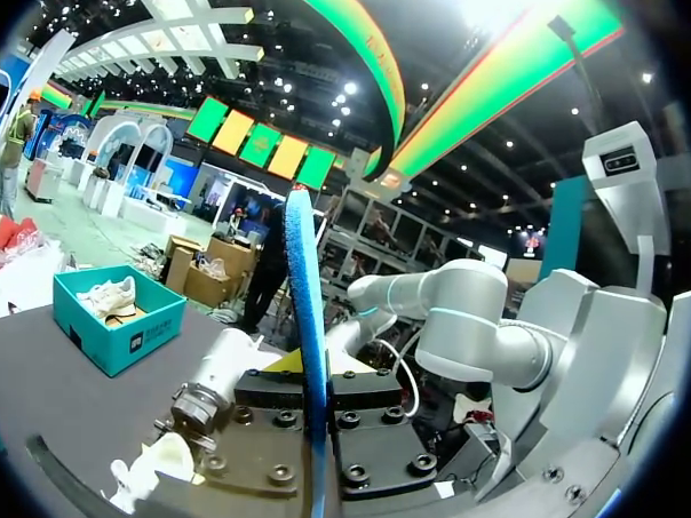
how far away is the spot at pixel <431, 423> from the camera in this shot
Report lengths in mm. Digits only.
1875
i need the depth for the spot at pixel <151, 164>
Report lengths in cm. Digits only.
429.6
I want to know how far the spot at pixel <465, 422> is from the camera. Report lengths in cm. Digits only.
148.2
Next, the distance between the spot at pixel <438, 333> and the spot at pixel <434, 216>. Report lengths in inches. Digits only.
303.7
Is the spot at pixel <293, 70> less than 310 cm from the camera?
no
